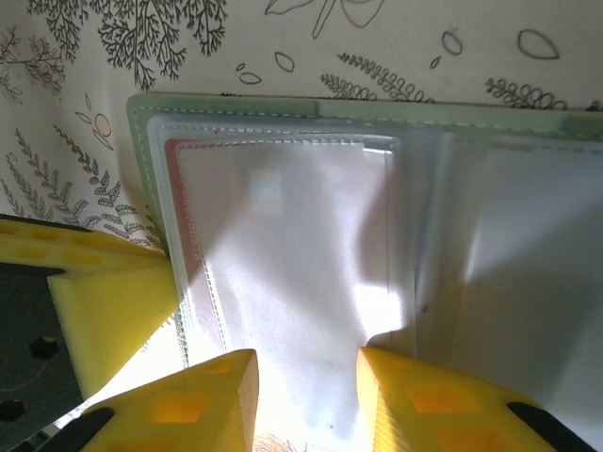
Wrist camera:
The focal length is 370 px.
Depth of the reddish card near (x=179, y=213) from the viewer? about 10.4 cm
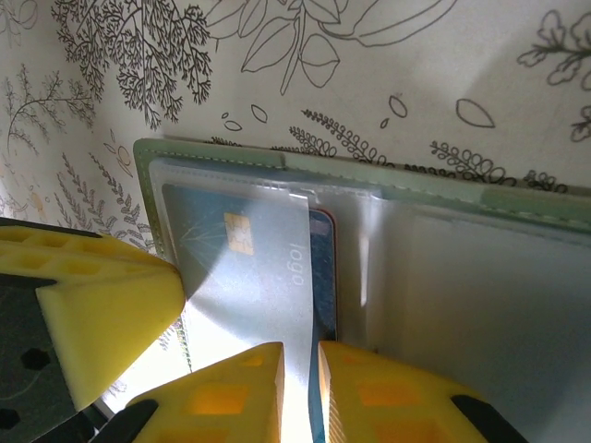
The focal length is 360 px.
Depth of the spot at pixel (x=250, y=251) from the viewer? about 9.5 cm
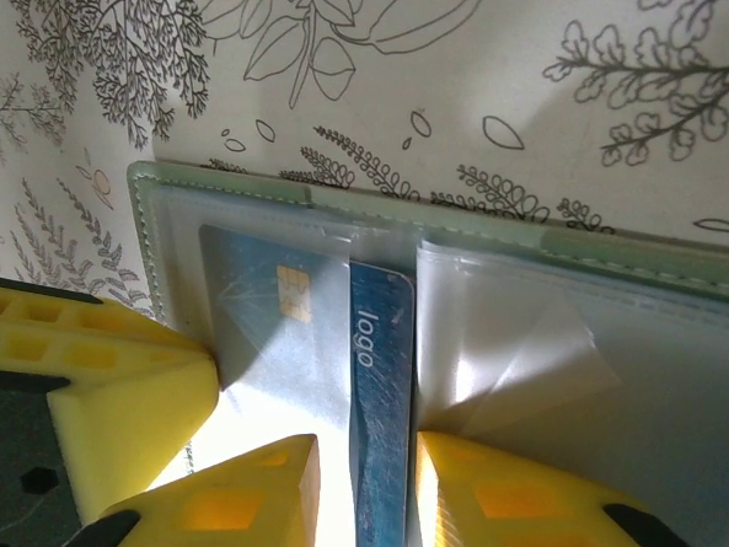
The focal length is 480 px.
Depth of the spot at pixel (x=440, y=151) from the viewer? about 7.5 cm
